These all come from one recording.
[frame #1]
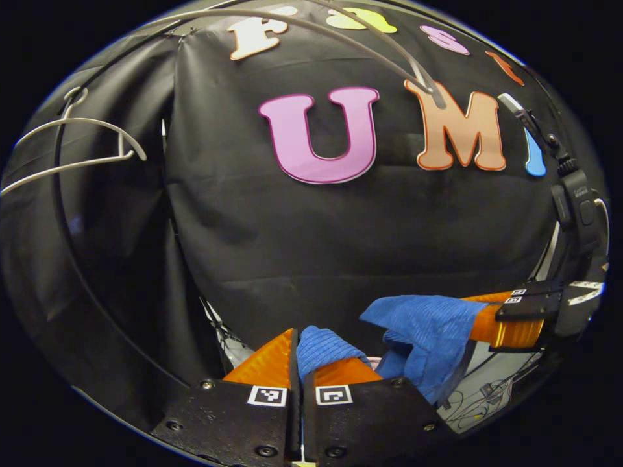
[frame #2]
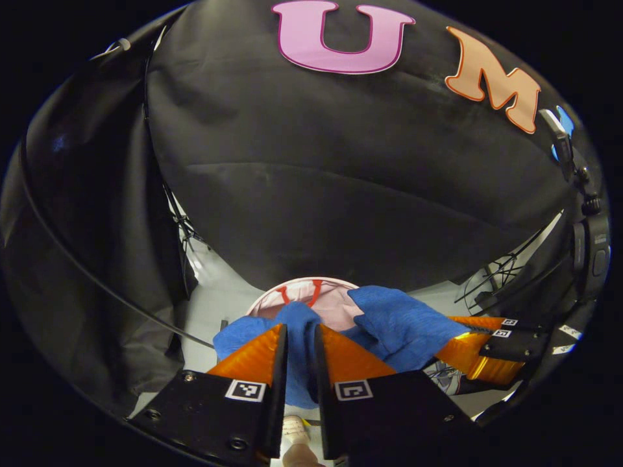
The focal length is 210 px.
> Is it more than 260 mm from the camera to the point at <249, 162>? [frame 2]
yes
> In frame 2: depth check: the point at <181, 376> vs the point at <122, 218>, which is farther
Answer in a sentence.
Ranking the point at <181, 376> and the point at <122, 218> by depth, the farther comes out as the point at <122, 218>.
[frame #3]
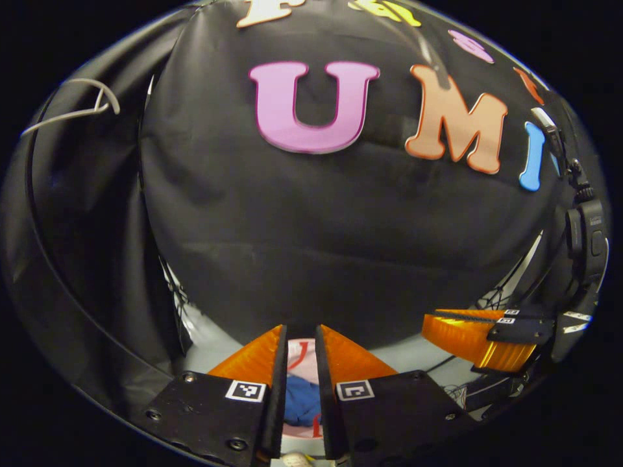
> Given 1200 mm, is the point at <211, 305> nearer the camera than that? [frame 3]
yes
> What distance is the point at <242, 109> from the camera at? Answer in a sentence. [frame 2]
The estimated depth of the point at <242, 109> from the camera is 377 mm.
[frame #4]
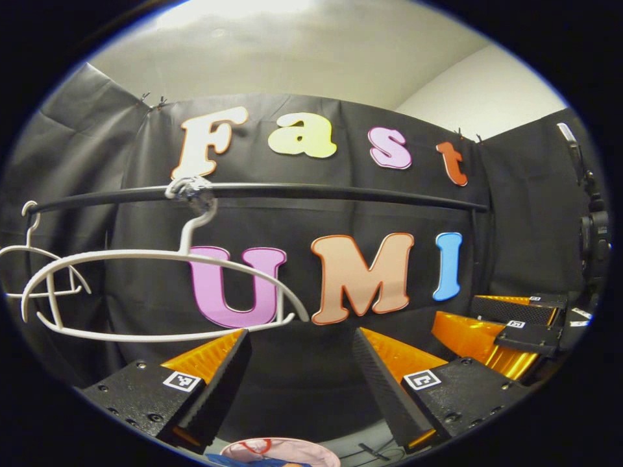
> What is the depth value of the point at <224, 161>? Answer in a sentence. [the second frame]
By my estimate, the point at <224, 161> is 468 mm from the camera.
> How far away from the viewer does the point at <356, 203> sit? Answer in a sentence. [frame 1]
The camera is separated from the point at <356, 203> by 510 mm.
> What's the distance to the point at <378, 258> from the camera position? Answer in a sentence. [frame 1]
The camera is separated from the point at <378, 258> by 543 mm.
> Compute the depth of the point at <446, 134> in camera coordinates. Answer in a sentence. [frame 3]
The distance from the camera to the point at <446, 134> comes out to 368 mm.
